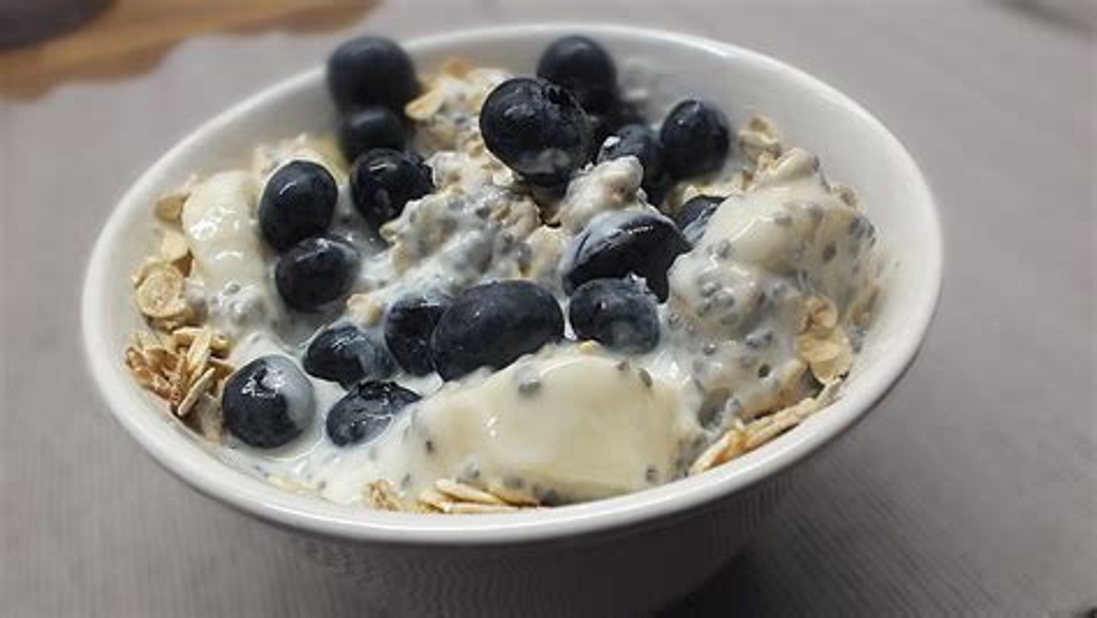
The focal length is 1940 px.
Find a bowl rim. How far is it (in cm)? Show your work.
Location: (519, 521)
Endpoints: (102, 396), (936, 306)
Apparent size = sqrt((936 - 102)^2 + (396 - 306)^2) = 839 px
Actual size: about 11.6 cm
Depth = focal length * actual size / apparent size = 1940 * 11.6 / 839 = 26.8 cm
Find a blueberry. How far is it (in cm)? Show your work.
Location: (494, 327)
Endpoints: (431, 352), (556, 304)
Apparent size = sqrt((556 - 431)^2 + (352 - 304)^2) = 134 px
Actual size: about 2.0 cm
Depth = focal length * actual size / apparent size = 1940 * 2.0 / 134 = 29.0 cm
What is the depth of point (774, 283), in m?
0.29
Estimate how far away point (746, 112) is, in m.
0.36
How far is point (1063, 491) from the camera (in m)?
0.34
